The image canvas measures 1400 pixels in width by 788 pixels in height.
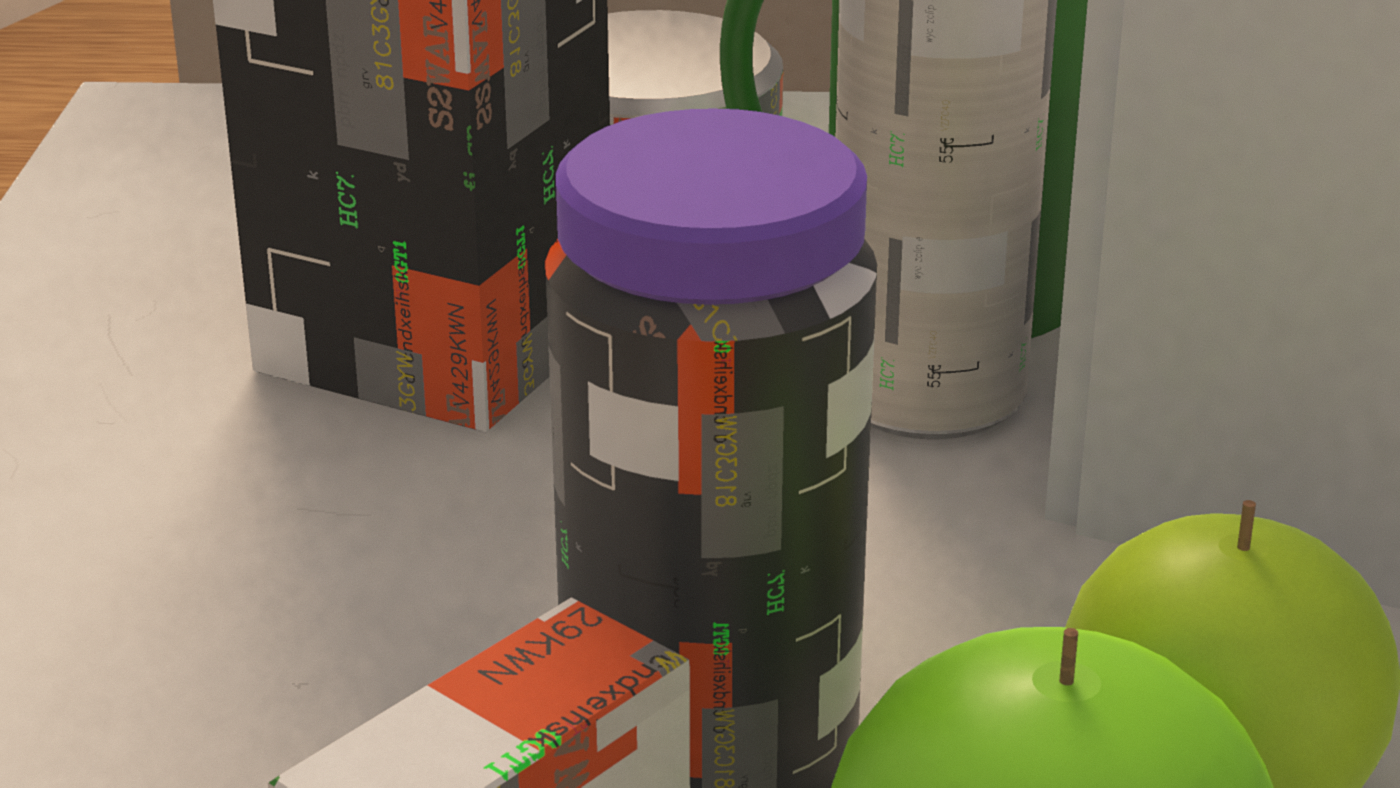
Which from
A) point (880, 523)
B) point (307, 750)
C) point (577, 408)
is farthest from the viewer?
point (880, 523)

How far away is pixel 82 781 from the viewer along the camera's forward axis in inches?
19.70

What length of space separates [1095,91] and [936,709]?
0.180 m

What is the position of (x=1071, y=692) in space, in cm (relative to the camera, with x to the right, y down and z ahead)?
(6.3, 5.0, 40.3)

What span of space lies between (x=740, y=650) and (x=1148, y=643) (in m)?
0.078

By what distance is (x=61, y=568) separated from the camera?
57.0cm

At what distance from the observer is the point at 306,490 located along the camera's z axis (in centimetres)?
60.1

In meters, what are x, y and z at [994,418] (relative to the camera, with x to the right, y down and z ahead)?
(0.077, 0.006, 0.620)

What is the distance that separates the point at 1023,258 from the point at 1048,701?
22.1cm

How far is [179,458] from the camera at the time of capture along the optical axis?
0.614m

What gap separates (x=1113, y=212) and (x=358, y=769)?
0.782 ft

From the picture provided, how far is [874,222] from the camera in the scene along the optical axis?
1.949ft

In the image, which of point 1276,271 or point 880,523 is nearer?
point 1276,271

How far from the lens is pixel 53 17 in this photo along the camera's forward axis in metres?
3.381

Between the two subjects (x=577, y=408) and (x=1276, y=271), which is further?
(x=1276, y=271)

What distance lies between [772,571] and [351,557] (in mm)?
160

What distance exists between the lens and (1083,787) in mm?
389

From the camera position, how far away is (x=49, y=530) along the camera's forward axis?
0.585m

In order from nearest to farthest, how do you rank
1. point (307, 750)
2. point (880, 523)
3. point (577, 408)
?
point (577, 408)
point (307, 750)
point (880, 523)

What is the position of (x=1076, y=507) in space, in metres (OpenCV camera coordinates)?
(0.092, 0.028, 0.583)

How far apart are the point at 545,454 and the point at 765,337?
202mm

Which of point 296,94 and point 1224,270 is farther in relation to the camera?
point 296,94

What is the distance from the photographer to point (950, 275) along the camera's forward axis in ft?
1.949
